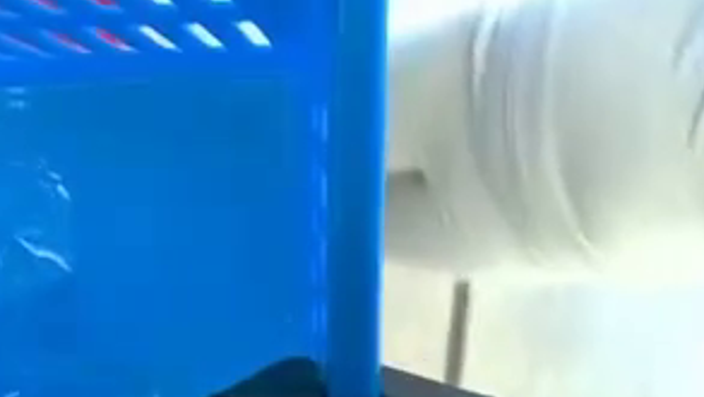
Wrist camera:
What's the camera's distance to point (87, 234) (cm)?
~14 centimetres
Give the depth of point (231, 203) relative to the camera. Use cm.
~15 centimetres
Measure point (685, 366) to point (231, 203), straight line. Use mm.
~2259 millimetres
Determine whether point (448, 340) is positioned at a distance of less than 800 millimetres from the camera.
no
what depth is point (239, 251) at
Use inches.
~6 inches
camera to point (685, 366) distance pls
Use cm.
~217 centimetres
